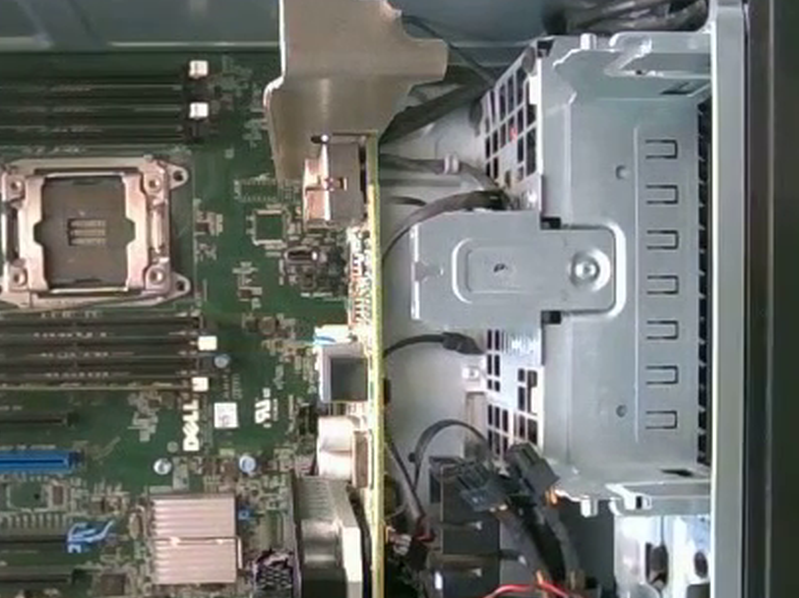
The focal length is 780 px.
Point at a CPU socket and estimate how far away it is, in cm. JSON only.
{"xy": [85, 225], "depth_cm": 39.2}
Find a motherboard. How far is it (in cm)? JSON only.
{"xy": [61, 290], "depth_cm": 39.1}
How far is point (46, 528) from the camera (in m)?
0.399
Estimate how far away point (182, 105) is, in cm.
38.8
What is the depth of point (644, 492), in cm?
28.2
